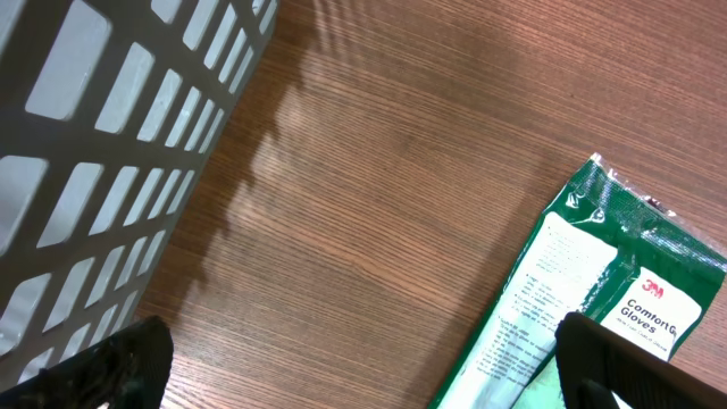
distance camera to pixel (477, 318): 26 centimeters
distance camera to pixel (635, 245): 25 centimeters
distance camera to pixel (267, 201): 25 centimeters
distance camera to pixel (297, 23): 25 centimeters
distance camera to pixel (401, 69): 25 centimeters
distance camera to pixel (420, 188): 26 centimeters
